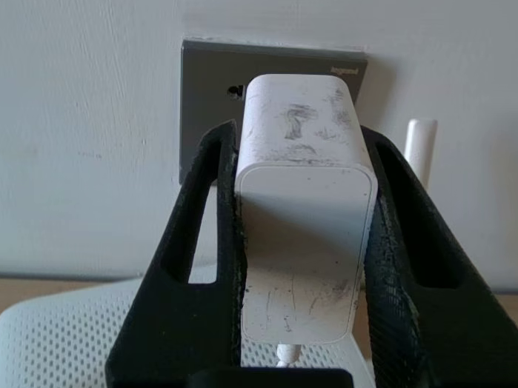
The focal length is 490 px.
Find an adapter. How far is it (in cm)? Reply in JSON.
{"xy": [304, 184], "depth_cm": 9.5}
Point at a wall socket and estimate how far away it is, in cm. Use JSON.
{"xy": [207, 95], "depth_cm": 23.9}
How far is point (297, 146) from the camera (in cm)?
9.8
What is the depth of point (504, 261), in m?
0.357
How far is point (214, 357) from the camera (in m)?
0.067
